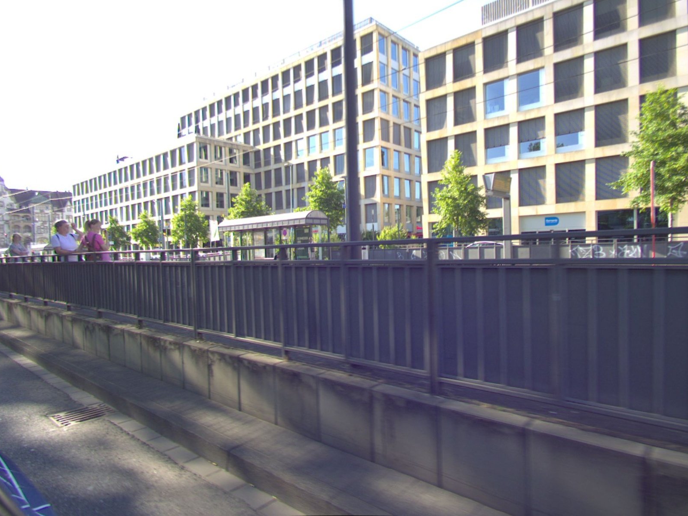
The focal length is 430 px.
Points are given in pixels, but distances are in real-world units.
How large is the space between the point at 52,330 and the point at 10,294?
3914 mm

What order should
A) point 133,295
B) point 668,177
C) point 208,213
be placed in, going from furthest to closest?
point 208,213 > point 668,177 > point 133,295

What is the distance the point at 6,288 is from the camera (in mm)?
10161

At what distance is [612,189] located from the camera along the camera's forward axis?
24830 millimetres

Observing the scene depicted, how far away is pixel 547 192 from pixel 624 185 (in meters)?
8.13

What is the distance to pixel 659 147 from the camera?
22141 mm

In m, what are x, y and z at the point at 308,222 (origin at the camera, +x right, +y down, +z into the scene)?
(-1.89, -1.85, 22.72)

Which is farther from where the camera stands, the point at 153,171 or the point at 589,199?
the point at 153,171

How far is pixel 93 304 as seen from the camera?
637 centimetres

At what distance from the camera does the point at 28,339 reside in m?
7.62

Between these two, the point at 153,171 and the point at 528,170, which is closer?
the point at 528,170

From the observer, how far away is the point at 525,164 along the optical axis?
111ft

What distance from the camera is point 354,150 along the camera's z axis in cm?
318

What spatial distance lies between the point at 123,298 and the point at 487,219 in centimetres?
3423

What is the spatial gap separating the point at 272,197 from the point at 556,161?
4828 centimetres

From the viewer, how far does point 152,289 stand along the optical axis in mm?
5047

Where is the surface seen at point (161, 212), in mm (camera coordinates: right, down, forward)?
(-26579, -6457, 62626)

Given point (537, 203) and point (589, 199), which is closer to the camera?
point (589, 199)

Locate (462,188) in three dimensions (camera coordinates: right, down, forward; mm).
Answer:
(8357, -4764, 30041)

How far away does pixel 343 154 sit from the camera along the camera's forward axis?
318cm

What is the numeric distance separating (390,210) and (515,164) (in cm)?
2590

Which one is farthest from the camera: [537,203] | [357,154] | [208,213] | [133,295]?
[208,213]

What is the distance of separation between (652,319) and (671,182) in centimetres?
2449
